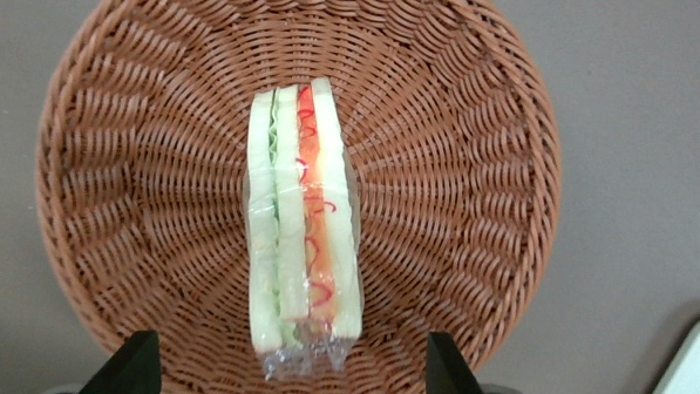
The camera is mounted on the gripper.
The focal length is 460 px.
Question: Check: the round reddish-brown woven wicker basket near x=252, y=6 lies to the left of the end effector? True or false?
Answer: true

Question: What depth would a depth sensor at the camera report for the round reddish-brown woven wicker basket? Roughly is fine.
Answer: The estimated depth of the round reddish-brown woven wicker basket from the camera is 27cm.

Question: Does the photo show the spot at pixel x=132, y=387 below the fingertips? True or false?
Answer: True.

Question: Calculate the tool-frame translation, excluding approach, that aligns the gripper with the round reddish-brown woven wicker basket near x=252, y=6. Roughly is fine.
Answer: The alignment correction needed for the round reddish-brown woven wicker basket near x=252, y=6 in the gripper's own frame is 3cm left and 14cm up.

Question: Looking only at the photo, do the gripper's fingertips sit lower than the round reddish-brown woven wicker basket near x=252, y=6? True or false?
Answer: True.

